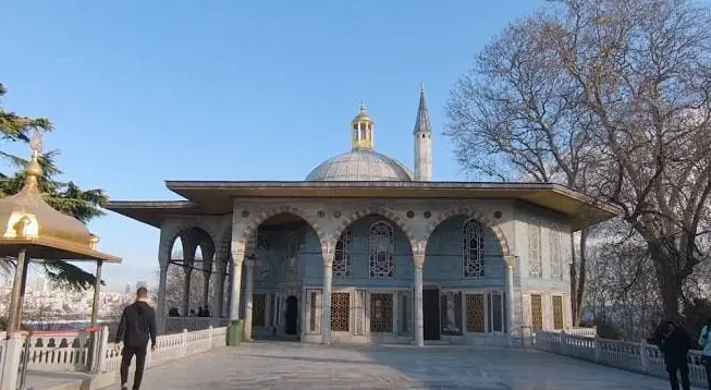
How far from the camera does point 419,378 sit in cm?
928

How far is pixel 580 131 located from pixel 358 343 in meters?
9.61

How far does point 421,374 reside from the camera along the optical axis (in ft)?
32.5

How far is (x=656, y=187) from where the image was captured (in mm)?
14343

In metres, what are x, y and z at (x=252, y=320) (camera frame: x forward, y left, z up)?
(21.07, 3.84, -4.67)

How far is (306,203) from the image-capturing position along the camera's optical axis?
61.0 ft

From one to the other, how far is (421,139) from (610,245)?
1334cm

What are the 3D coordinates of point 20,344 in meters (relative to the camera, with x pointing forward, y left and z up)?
(5.84, 3.48, -1.55)

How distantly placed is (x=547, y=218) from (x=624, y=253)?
4.00 metres

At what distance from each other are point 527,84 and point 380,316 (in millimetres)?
9914

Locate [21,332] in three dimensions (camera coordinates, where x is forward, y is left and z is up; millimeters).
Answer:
(6313, 3749, -1546)

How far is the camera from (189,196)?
18.5m

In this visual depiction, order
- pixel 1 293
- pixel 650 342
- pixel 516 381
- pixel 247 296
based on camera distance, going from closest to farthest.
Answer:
pixel 516 381
pixel 650 342
pixel 247 296
pixel 1 293

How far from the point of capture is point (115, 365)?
860cm

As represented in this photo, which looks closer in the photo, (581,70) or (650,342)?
(650,342)

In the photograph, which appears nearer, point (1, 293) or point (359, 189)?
point (359, 189)

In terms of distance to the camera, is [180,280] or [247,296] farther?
[180,280]

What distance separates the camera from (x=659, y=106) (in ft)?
45.6

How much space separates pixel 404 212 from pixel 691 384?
9.89 metres

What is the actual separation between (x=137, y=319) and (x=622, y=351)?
9.81 m

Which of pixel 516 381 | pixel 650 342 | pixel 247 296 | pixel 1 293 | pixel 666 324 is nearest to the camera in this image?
pixel 666 324

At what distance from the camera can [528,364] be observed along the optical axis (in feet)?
40.0

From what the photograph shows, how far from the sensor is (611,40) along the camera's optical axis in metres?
16.3
